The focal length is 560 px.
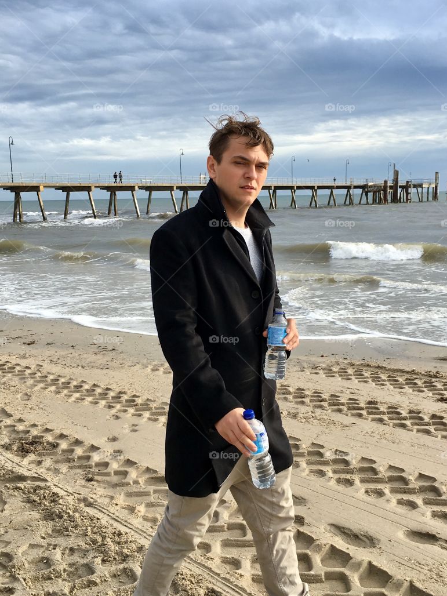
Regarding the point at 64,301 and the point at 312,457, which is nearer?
the point at 312,457

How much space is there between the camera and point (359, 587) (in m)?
2.74

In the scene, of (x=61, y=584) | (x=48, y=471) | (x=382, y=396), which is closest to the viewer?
(x=61, y=584)

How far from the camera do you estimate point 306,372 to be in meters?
6.76

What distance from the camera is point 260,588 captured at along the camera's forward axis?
8.86 feet

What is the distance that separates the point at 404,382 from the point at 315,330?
109 inches

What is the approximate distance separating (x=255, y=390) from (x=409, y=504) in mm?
2066

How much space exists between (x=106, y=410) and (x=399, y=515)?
2.94 m

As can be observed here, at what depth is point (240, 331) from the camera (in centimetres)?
204

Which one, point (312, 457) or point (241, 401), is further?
point (312, 457)

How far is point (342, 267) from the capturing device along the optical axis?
18.1 m

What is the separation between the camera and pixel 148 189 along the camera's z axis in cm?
4555

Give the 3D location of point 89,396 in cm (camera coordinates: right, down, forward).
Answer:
(-141, 103, 579)

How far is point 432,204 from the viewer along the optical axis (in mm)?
69808

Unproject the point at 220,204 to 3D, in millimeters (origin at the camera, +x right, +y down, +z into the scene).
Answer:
(-11, -340, 2034)

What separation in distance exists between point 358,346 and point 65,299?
6.77 m

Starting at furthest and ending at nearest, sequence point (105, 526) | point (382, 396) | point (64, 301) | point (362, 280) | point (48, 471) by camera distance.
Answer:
point (362, 280), point (64, 301), point (382, 396), point (48, 471), point (105, 526)

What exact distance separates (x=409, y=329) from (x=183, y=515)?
758cm

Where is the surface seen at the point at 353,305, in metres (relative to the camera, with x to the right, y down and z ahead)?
(2.56, 0.16, 11.00)

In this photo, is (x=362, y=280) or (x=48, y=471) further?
(x=362, y=280)

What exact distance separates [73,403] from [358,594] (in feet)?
11.9

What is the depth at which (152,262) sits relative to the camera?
1888mm

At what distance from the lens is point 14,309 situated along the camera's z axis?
10966 millimetres
